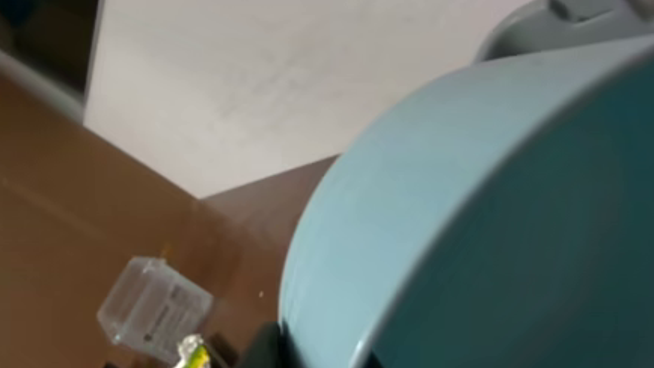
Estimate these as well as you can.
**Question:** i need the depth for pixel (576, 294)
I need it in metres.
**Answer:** 0.143 metres or so.

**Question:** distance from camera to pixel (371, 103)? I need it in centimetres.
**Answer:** 51.1 centimetres, roughly.

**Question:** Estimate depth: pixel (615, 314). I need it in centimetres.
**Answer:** Looks like 14.4 centimetres.

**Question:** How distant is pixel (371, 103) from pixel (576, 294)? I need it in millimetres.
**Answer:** 386 millimetres or so.

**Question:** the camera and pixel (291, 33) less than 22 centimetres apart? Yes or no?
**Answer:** No.

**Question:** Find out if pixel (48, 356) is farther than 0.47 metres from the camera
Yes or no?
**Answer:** Yes.

